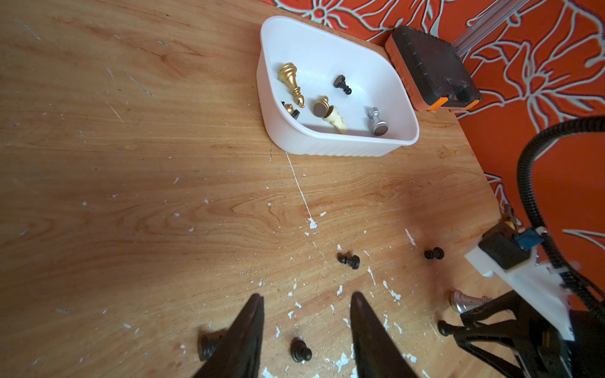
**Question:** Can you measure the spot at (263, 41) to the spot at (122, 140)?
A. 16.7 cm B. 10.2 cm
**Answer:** A. 16.7 cm

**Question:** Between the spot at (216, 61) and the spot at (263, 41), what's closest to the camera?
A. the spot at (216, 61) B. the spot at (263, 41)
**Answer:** B. the spot at (263, 41)

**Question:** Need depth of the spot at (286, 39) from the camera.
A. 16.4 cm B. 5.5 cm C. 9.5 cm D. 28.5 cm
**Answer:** D. 28.5 cm

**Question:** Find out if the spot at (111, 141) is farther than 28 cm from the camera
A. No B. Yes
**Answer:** A. No

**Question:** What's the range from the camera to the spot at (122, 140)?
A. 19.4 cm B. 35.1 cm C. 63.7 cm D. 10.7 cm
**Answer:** A. 19.4 cm

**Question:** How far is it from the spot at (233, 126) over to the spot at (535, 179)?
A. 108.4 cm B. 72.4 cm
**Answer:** B. 72.4 cm

